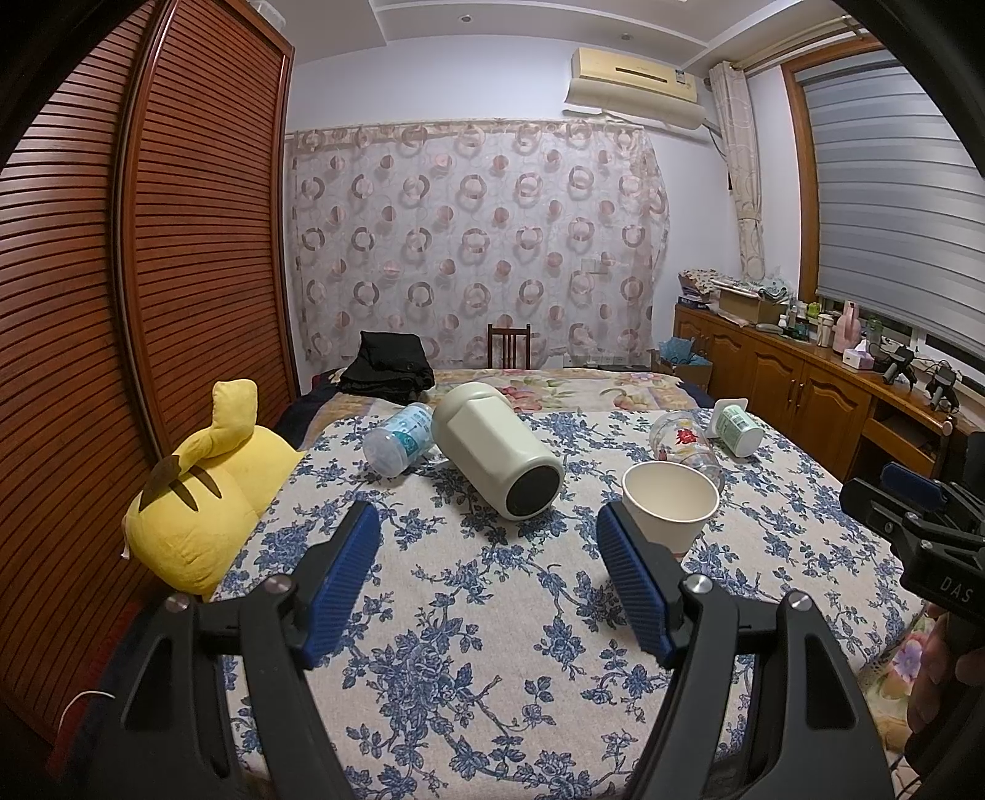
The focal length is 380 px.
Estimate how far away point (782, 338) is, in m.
1.36
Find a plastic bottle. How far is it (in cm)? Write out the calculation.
Position in the image: (398, 440)
Edges: (388, 419), (415, 460)
Apparent size = √((415 − 388)² + (460 − 419)²) = 49 px
True size ≈ 5.2 cm
Distance = focal length × true size / apparent size = 380 × 5.2 / 49 = 40.3 cm
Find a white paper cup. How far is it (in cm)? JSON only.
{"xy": [668, 498], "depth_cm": 24.9}
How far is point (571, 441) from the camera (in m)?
0.47
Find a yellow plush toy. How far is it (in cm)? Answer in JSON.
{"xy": [207, 495], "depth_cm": 48.2}
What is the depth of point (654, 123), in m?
1.71
